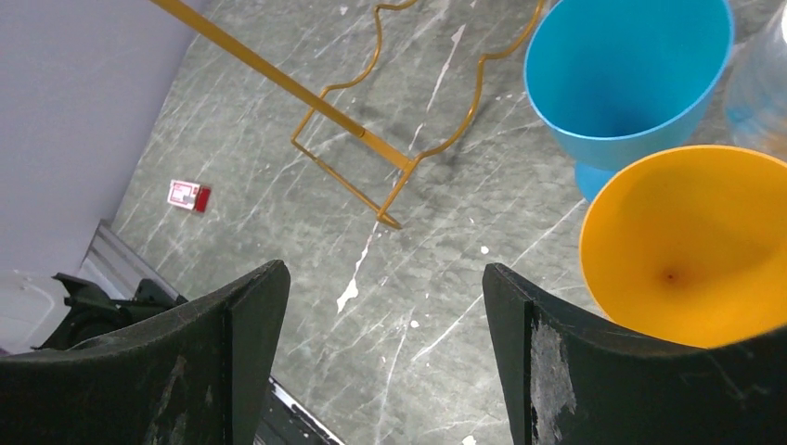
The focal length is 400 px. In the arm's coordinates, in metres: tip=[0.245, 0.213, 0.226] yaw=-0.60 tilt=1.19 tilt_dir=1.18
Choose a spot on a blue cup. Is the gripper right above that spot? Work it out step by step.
Blue cup: pixel (626, 57)
Spot straight below the gripper: (519, 304)
Gap right in the image ≈ 0.096 m
Gap up in the image ≈ 0.127 m
Image right, in the arm's axes = (cos(yaw), sin(yaw)) = (cos(-0.60), sin(-0.60)) = (0.825, -0.565)
Image up, in the arm's axes = (-sin(yaw), cos(yaw)) = (0.565, 0.825)
Move = gap right · image right + gap up · image up = 0.096 · (0.825, -0.565) + 0.127 · (0.565, 0.825) = (0.151, 0.051) m
Target = tip + move = (0.245, 0.213) + (0.151, 0.051) = (0.396, 0.264) m
Distance to move = √(0.151² + 0.051²) = 0.159 m
Lined up (within 0.02 m)? 0.159 ≥ 0.02, so no
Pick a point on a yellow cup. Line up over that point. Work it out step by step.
Yellow cup: pixel (684, 235)
Spot straight below the gripper: (519, 304)
Gap right in the image ≈ 0.109 m
Gap up in the image ≈ 0.026 m
Image right, in the arm's axes = (cos(yaw), sin(yaw)) = (cos(-0.60), sin(-0.60)) = (0.825, -0.565)
Image up, in the arm's axes = (-sin(yaw), cos(yaw)) = (0.565, 0.825)
Move = gap right · image right + gap up · image up = 0.109 · (0.825, -0.565) + 0.026 · (0.565, 0.825) = (0.105, -0.040) m
Target = tip + move = (0.245, 0.213) + (0.105, -0.040) = (0.350, 0.173) m
Distance to move = √(0.105² + (-0.040)²) = 0.112 m
Lined up already (within 0.02 m)? 0.112 ≥ 0.02, so no
